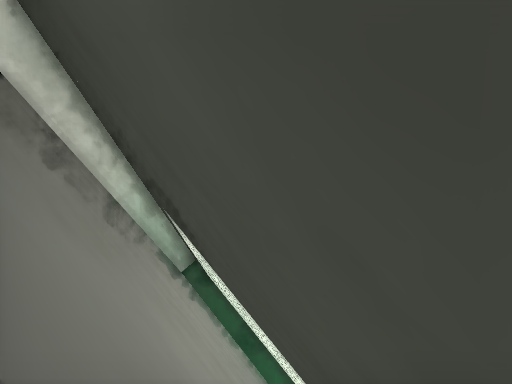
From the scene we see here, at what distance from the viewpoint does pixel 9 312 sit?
5.75 inches

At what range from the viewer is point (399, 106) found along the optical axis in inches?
3.75

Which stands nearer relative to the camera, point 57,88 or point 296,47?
point 296,47

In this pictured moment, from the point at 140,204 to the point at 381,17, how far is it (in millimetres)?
1668

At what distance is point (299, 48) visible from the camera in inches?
4.46

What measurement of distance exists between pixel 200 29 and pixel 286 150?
0.049m

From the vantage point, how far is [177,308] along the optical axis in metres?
0.705

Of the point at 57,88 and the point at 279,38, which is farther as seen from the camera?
the point at 57,88

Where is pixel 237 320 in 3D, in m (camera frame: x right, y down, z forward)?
(-0.094, 0.655, 2.492)

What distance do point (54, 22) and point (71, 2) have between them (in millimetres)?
223

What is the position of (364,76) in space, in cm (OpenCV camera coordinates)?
(2.2, -2.3, 9.8)

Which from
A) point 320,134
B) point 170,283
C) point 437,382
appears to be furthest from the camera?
point 170,283

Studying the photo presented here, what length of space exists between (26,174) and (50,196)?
33 mm

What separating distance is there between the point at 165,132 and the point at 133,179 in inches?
46.77

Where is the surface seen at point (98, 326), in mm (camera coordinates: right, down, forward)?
(-74, 63, 228)

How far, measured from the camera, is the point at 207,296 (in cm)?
254.2

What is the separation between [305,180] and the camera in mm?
174

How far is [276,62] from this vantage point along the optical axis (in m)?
0.129

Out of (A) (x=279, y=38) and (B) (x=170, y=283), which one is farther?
(B) (x=170, y=283)

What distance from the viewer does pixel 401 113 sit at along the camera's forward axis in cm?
9.6

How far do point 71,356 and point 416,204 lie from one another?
0.125 meters

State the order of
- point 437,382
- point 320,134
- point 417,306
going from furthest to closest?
point 437,382
point 417,306
point 320,134

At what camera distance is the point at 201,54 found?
178mm
